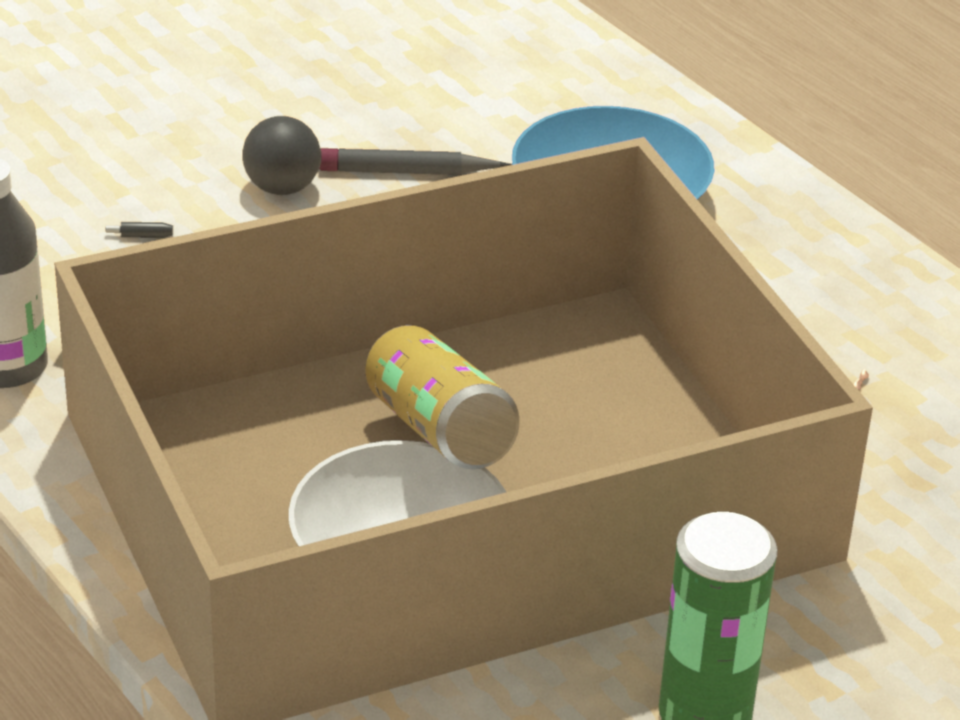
**Checking: how far is the can at (717, 618) from my camera right now? (Unit: m) Reply in plain English.**
The can at (717, 618) sits about 1.32 m away.

**For this image, determine the depth of the marker at (404, 161). (Unit: m) Reply in plain English.**
It's about 1.81 m away.

**How far is the plug at (141, 229) away from the can at (717, 618)? (Unit: m) Reply in plain English.**
The distance is about 0.60 m.

**How far into the scene is the plug at (141, 229), counting from the camera? (Unit: m) Reply in plain English.**
About 1.74 m.

**Which would the camera see as farther away: the point at (761, 81) or the point at (242, 256)? Reply in plain English.**
Farther: the point at (761, 81)

**Which is the more faraway one, the point at (632, 87) or the point at (142, 427)? Reply in plain English.**
The point at (632, 87) is further away.

